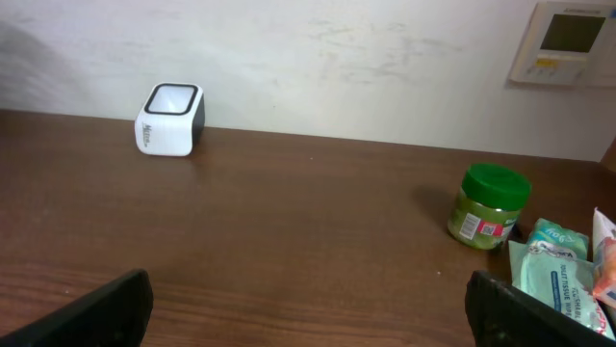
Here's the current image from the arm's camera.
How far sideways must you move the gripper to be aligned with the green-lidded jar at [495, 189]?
right: 203 mm
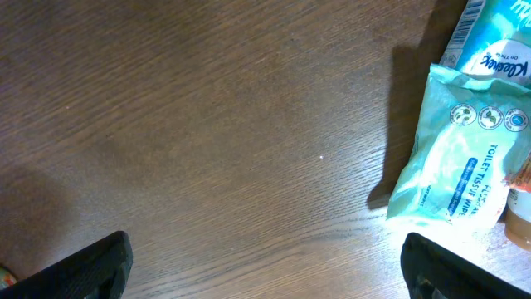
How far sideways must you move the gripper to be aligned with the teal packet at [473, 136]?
right: 133 mm
